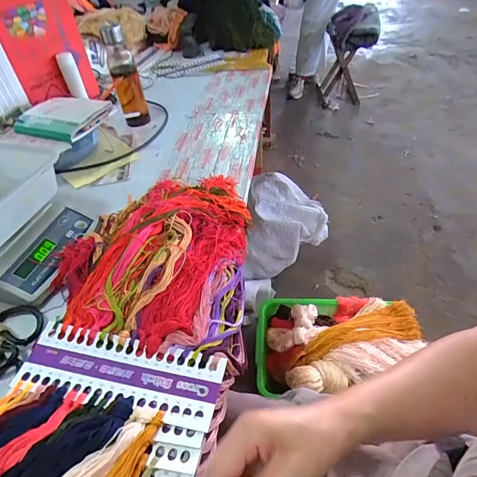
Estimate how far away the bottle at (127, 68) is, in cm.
86.2
